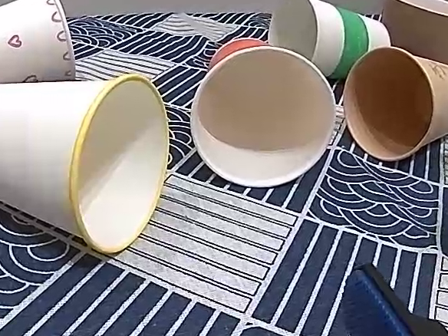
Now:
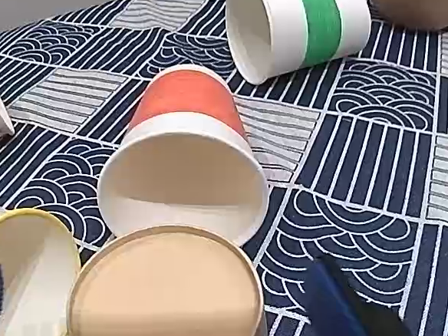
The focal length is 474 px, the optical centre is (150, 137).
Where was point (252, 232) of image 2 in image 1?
[308, 166]
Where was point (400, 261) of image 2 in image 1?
[429, 207]
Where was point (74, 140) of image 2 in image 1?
hidden
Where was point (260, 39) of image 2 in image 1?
[303, 43]
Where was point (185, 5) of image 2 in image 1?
[220, 27]
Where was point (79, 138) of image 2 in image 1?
hidden
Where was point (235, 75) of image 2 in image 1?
hidden
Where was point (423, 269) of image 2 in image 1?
out of view
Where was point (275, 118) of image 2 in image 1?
hidden
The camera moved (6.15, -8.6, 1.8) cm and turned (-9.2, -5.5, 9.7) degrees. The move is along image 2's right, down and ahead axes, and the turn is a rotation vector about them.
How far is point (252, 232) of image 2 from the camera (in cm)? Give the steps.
In image 1: (308, 166)
Lens distortion: too large to triangulate
Depth by eye ~ 21.2 cm
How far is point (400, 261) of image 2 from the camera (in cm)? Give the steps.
In image 1: (429, 207)
Lens distortion: too large to triangulate
Depth by eye ~ 20.0 cm
